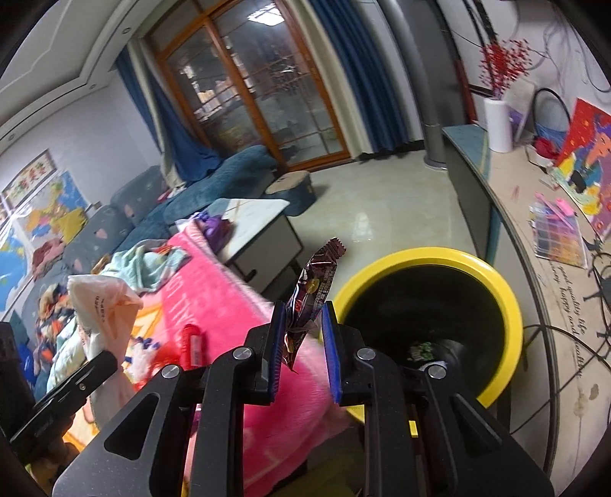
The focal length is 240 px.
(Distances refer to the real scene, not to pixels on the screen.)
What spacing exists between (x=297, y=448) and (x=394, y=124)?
6.685ft

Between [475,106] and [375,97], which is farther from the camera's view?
[375,97]

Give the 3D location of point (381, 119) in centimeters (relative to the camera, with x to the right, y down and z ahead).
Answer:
(60.8, -101.8, 154.9)

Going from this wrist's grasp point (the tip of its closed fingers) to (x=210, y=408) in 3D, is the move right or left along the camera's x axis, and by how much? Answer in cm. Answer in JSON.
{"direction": "left", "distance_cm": 2.6}

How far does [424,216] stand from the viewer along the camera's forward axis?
1.146m

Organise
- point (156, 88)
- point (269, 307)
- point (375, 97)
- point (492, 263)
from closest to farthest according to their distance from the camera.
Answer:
point (269, 307)
point (492, 263)
point (375, 97)
point (156, 88)

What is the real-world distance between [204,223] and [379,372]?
2.851 feet

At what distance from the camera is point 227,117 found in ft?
7.432

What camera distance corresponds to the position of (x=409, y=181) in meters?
1.462

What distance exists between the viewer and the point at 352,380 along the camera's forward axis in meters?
0.068

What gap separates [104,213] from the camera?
78.47 inches

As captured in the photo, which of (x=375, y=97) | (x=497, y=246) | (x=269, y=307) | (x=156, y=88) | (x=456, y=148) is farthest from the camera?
(x=156, y=88)

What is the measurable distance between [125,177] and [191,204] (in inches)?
70.71

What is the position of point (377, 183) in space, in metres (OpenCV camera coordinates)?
(0.539, -0.490, 1.605)

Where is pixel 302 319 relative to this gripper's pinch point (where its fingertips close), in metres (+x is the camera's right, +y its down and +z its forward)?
(-0.002, -0.001, -0.013)

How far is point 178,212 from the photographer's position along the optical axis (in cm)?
184.9

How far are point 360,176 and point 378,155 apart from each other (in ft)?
1.284

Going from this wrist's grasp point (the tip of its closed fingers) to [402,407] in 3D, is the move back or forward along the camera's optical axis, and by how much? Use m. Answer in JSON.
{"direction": "back", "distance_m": 0.079}

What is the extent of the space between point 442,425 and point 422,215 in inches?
51.34

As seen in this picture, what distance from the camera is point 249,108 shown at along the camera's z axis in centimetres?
207.1

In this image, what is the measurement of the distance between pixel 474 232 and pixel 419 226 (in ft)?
1.287

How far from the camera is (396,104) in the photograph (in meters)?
1.488

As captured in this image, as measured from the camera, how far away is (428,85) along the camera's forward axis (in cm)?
105.8

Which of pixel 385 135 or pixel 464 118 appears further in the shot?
pixel 385 135

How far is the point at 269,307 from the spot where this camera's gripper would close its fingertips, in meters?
0.217

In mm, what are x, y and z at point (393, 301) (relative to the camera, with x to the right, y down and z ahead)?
(156, 88, 380)
